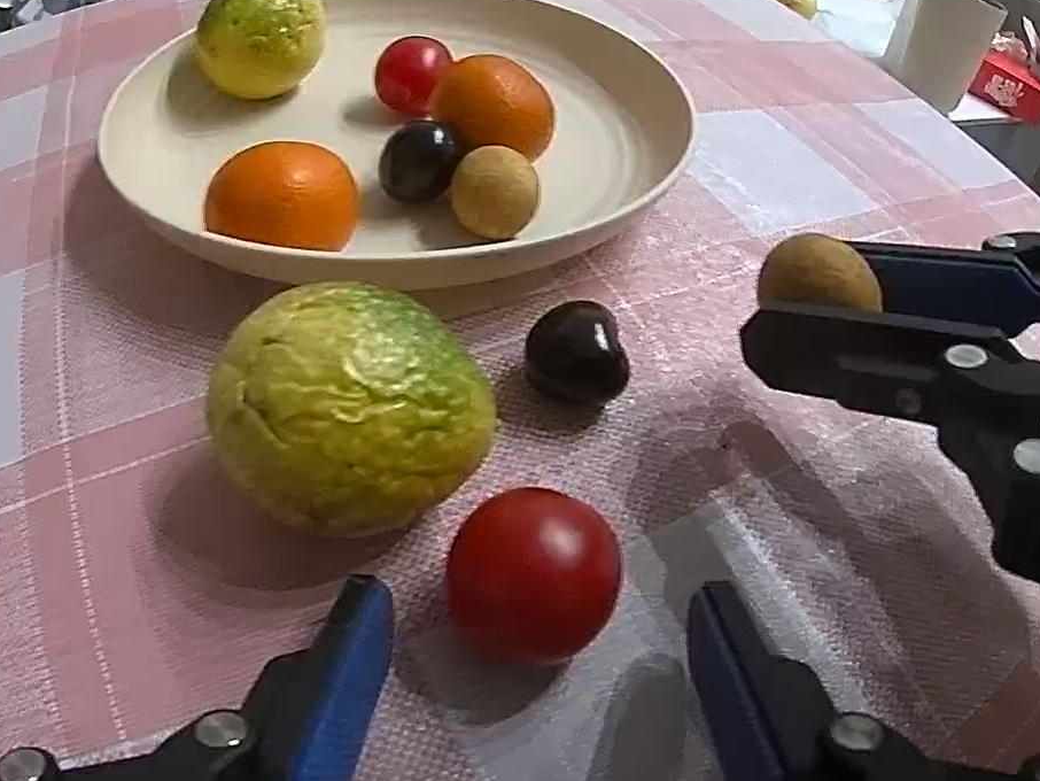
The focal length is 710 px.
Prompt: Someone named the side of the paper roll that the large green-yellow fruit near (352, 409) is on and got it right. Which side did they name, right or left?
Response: left

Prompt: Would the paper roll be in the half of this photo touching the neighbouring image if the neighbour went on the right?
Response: yes

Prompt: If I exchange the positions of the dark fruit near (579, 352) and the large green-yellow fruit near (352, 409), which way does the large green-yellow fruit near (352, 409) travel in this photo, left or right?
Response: right

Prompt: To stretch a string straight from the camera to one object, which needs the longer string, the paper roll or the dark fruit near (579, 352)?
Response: the paper roll

